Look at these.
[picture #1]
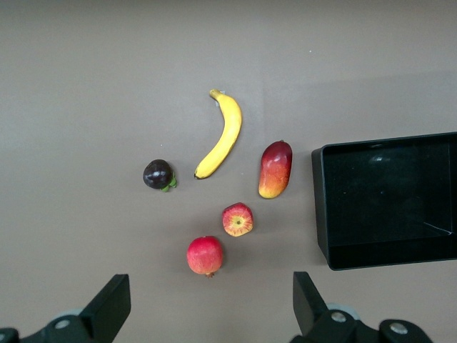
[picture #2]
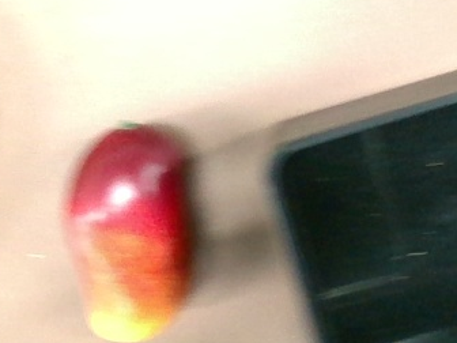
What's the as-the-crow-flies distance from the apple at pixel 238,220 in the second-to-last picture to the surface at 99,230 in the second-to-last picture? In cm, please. 32.3
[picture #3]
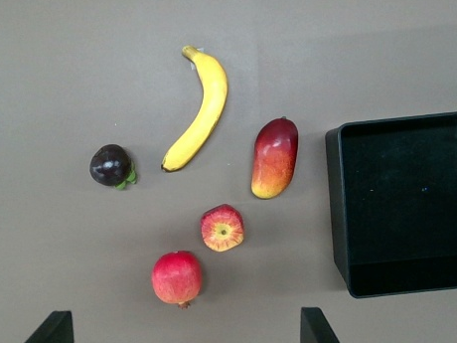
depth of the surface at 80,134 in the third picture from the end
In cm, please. 60.8
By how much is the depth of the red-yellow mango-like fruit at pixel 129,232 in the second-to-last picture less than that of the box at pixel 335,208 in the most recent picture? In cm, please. 32.1
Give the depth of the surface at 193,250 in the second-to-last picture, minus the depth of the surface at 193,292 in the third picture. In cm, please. -26.7
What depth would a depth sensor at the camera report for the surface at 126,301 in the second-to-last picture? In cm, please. 27.4
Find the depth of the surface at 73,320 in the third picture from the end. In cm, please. 10.6
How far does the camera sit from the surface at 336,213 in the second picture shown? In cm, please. 31.3
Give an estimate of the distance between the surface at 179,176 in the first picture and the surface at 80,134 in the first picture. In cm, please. 23.6
